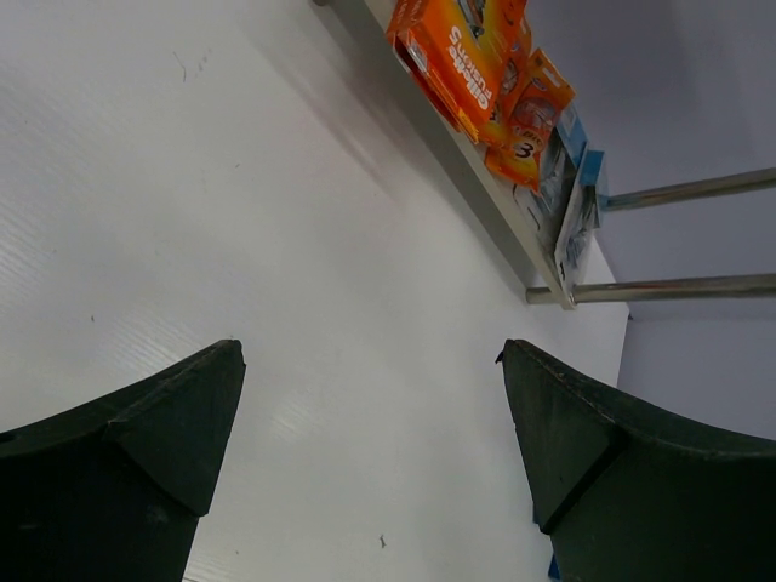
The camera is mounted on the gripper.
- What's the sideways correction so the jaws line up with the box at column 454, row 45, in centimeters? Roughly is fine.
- 5 cm to the right, roughly.
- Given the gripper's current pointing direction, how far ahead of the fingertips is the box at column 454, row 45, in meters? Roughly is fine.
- 0.28 m more.
